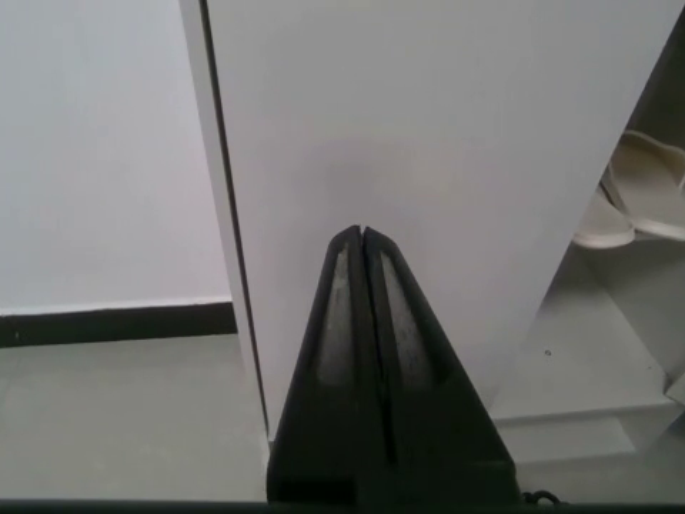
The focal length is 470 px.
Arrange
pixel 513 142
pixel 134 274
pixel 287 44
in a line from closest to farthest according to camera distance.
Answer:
pixel 287 44, pixel 513 142, pixel 134 274

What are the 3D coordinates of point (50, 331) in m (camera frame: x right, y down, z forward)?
(-0.407, 0.104, 0.627)

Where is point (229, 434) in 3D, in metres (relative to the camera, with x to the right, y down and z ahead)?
(-0.143, 0.223, 0.575)

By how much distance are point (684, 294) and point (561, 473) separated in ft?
0.83

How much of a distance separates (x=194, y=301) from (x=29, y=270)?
20.8 cm

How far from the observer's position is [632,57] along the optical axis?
0.23 metres

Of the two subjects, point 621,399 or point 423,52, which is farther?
point 621,399

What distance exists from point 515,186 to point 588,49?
0.252 ft

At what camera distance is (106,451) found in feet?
1.82

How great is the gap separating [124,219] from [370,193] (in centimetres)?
38.9

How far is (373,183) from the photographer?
0.839 ft

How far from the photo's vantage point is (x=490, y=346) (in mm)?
379

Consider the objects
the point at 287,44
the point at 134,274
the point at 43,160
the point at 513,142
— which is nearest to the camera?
the point at 287,44

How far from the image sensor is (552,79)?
23.3 centimetres

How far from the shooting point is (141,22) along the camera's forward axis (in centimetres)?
41.1

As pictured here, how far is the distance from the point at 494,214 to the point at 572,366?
0.33 meters

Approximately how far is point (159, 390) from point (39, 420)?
15.1cm

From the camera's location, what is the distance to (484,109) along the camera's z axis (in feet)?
0.78

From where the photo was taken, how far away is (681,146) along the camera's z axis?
1.607 ft

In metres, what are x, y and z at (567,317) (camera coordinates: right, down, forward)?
(0.274, 0.074, 0.579)

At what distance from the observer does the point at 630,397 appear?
19.83 inches
